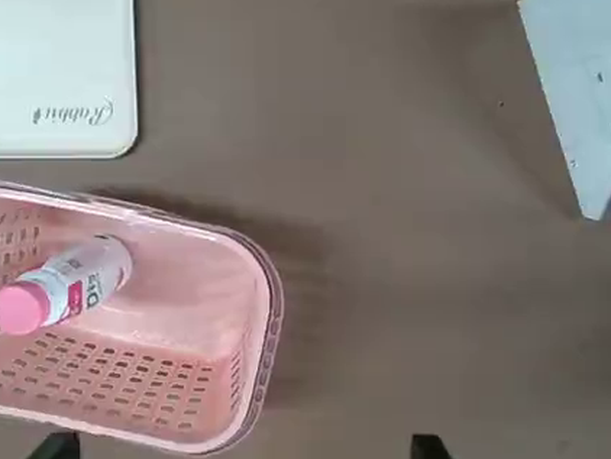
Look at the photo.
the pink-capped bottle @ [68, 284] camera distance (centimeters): 45.2
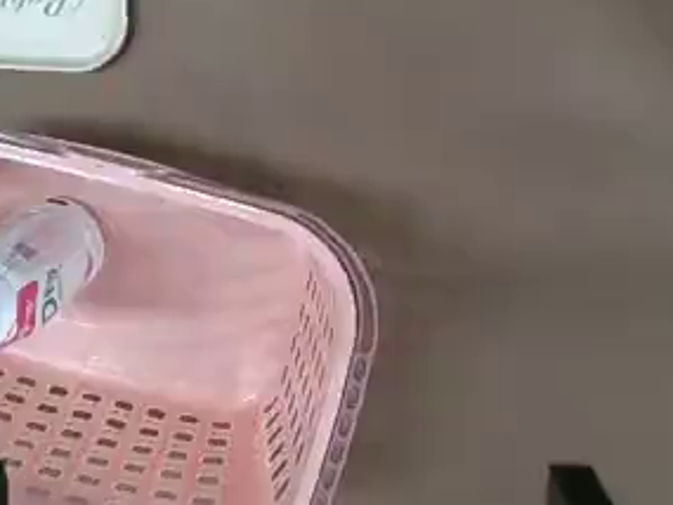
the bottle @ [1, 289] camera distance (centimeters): 44.0
